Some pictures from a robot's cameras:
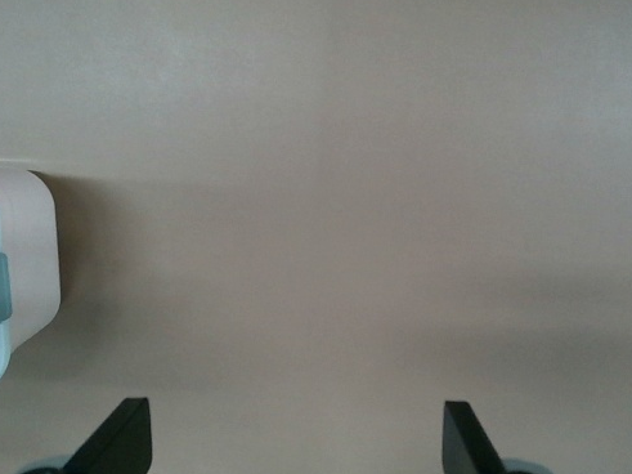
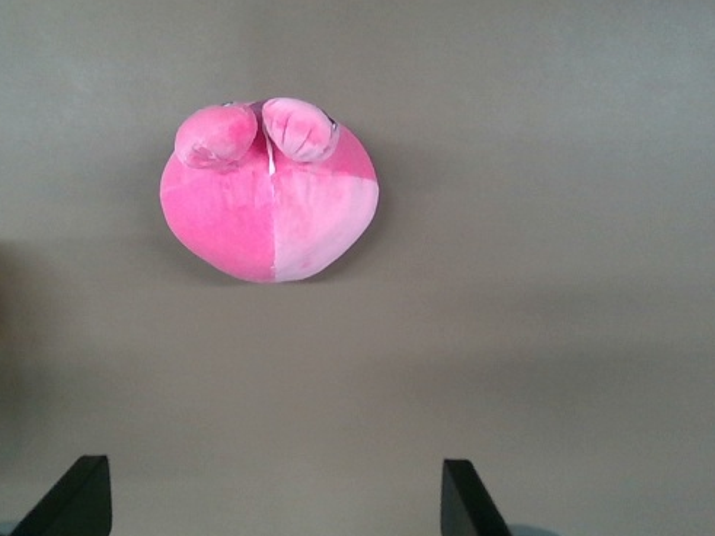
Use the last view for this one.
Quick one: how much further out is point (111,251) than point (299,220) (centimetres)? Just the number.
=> 12.8
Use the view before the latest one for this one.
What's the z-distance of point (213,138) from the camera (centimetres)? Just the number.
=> 56.9
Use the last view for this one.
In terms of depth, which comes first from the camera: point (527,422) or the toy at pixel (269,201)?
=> toy at pixel (269,201)
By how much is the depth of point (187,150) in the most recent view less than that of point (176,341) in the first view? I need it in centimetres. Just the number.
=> 25.0
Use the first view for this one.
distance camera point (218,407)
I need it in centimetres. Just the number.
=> 63.2
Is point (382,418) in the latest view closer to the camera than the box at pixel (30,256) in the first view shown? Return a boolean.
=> false
